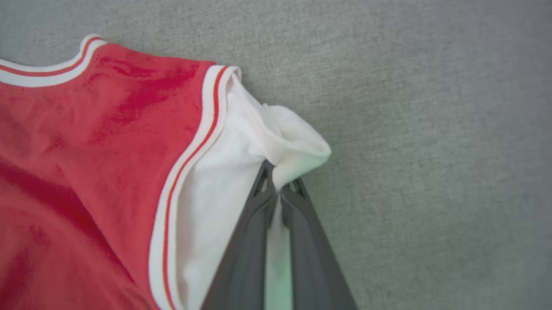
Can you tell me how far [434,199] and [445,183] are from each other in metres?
0.010

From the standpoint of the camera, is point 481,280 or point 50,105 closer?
point 481,280

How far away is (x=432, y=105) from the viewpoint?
10.8cm

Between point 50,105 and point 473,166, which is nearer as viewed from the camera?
point 473,166

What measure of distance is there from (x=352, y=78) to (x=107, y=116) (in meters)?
0.149

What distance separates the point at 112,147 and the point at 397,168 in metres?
0.169

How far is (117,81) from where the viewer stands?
4.98 inches

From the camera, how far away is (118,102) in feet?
0.417

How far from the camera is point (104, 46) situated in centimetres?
12.7

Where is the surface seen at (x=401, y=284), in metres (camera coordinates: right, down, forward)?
(0.069, 0.072, 0.110)

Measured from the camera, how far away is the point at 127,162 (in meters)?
0.125

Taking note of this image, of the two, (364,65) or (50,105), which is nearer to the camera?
(364,65)

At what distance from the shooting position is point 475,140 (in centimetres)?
10.5

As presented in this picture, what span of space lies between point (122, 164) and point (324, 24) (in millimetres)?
142

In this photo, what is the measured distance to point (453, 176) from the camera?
0.349 ft

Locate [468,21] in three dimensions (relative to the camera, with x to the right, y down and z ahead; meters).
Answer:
(0.104, -0.071, 0.106)

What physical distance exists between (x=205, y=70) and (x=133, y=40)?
0.189 ft

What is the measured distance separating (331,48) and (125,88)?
12.4cm

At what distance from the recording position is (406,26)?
0.361 feet

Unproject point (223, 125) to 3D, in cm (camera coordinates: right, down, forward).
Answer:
(-2.8, -1.5, 11.4)

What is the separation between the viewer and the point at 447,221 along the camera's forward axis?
0.107 meters
